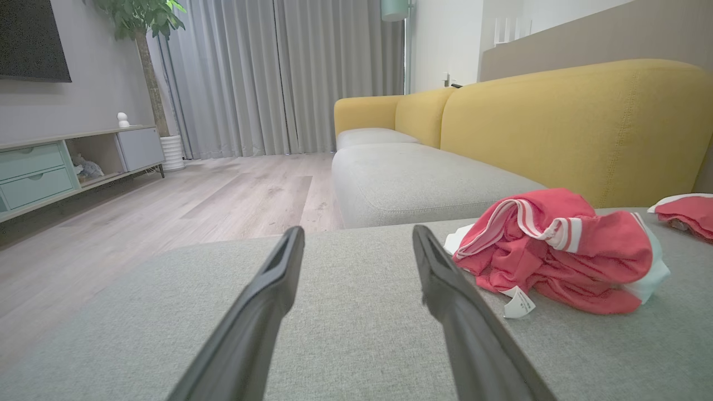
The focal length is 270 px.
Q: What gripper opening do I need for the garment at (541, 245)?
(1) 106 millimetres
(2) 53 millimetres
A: (1)
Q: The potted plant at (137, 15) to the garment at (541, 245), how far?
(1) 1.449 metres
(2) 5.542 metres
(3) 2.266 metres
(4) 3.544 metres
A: (4)
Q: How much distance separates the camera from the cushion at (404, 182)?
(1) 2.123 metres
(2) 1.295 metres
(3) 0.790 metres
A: (3)
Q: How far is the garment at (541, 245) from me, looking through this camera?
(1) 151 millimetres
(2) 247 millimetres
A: (2)
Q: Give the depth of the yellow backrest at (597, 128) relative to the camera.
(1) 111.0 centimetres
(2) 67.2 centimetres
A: (2)
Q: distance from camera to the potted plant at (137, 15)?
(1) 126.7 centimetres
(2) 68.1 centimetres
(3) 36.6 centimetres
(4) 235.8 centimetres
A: (4)
